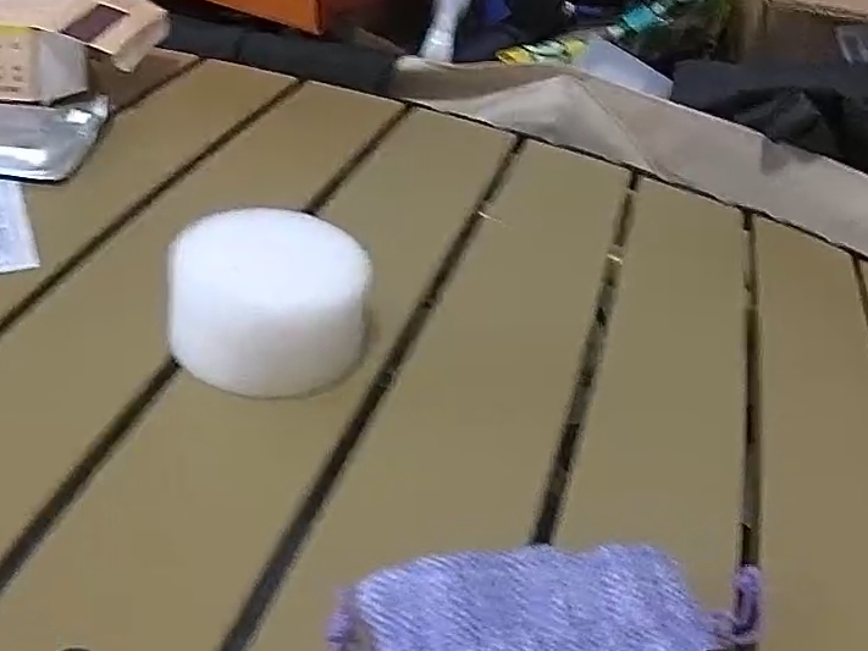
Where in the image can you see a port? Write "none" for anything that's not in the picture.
none
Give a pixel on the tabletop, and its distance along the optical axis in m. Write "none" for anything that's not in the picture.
39,497, 0.22m
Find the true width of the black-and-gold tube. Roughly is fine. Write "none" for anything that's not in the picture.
none
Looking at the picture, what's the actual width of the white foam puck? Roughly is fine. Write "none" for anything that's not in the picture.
0.06m
